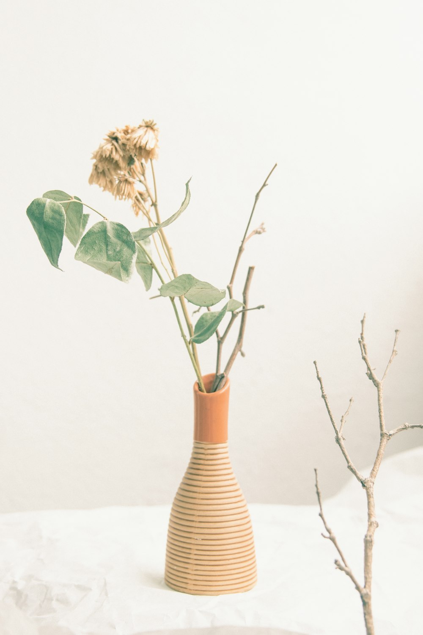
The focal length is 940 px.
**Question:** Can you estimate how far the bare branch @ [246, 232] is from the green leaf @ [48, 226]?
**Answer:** 25.2 cm.

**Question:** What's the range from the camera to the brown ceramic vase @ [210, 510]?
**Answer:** 84.9 cm.

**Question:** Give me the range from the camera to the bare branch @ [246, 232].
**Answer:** 90.0 cm.

